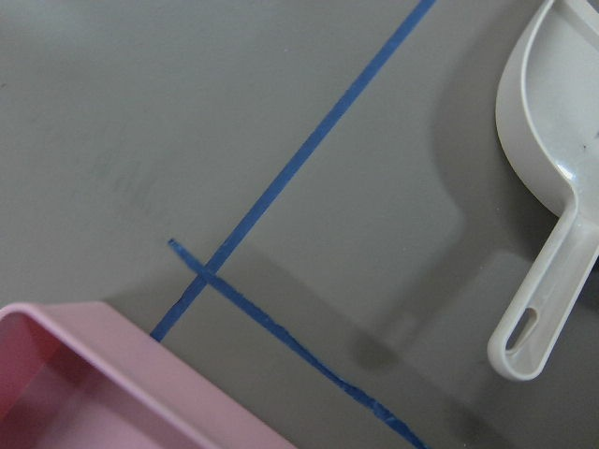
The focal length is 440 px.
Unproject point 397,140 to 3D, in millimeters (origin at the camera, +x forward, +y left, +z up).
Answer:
(345, -77, 68)

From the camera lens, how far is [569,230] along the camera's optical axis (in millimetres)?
284

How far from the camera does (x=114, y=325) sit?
291 mm

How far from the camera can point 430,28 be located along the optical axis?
1.154 feet

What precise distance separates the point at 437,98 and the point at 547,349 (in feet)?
0.661

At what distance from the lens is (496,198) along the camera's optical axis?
0.347m

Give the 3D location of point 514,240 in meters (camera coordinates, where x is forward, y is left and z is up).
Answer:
(0.346, -0.170, -0.011)

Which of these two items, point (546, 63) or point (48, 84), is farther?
point (546, 63)

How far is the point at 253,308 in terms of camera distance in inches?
12.99

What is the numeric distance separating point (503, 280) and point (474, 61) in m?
0.178

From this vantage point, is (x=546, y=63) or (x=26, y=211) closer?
(x=26, y=211)

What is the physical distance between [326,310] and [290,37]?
215 millimetres

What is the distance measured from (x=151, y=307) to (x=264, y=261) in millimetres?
91

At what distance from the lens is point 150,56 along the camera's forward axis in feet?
1.102

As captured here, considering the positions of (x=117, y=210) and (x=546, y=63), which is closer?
(x=117, y=210)

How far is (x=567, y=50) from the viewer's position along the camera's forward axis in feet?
1.171

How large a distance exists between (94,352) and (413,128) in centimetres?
27.1

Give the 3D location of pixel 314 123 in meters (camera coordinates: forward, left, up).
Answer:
(0.342, -0.011, 0.082)

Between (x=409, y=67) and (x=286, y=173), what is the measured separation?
0.429 ft

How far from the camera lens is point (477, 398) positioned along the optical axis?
337 mm

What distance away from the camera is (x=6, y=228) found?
32.3cm
